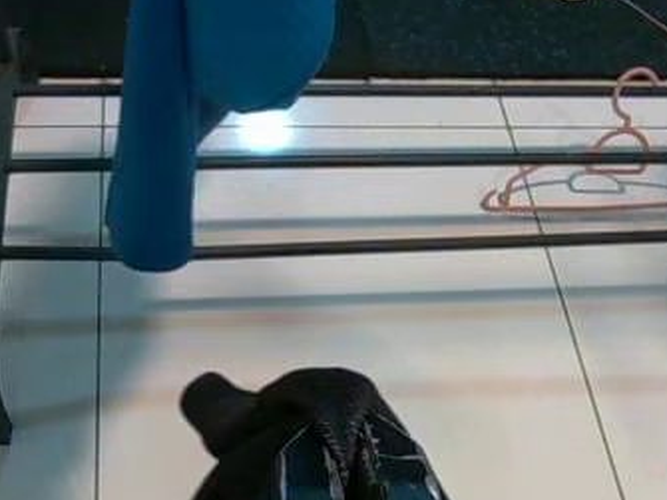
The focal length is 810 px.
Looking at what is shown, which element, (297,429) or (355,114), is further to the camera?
(355,114)

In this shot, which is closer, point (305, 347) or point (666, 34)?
point (305, 347)

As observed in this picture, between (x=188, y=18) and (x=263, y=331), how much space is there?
52.8 centimetres

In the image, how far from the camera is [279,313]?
2.895ft

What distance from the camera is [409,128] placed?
1.072 m

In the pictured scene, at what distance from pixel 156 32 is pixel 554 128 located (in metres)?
0.828

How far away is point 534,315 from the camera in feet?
3.081

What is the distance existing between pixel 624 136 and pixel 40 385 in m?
0.810

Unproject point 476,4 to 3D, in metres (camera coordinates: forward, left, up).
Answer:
(1.212, -0.207, 0.355)

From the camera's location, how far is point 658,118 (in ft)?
3.772

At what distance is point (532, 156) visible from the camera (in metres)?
0.977

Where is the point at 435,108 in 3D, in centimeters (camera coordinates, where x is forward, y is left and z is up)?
(110.2, -13.4, 18.7)

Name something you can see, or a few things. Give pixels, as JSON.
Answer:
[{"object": "pink hanger", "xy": [608, 174]}]

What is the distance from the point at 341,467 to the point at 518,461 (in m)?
0.795

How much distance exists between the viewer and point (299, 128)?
1041 millimetres

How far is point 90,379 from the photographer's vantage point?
2.635 ft

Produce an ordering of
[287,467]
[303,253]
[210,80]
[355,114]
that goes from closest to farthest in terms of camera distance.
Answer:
[287,467]
[210,80]
[303,253]
[355,114]

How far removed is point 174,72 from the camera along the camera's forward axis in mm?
389
